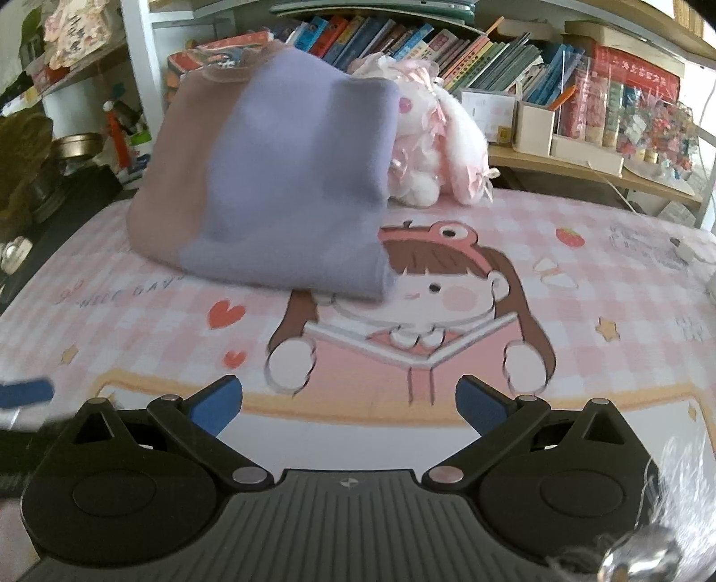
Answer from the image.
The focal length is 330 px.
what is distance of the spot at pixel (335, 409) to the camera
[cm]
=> 19.3cm or so.
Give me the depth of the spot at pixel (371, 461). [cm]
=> Estimated at 16.8cm.
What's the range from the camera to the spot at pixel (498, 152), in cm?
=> Somewhere near 39.6cm.
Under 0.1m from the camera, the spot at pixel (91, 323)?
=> no
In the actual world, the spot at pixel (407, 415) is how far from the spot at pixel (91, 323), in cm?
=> Estimated: 30.9cm.
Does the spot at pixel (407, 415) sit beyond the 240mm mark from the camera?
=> no
